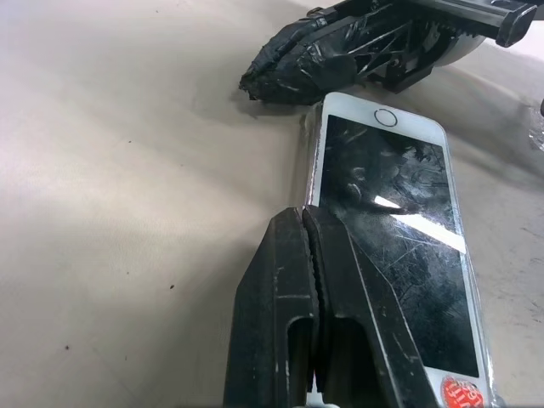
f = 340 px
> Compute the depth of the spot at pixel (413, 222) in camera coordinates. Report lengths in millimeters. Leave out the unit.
107
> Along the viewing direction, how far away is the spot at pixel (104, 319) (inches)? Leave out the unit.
3.2
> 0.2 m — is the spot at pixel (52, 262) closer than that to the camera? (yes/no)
Yes.
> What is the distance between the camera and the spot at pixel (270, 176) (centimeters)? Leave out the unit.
12.0
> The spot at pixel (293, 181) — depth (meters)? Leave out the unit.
0.121
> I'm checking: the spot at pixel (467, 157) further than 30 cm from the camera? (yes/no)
No.
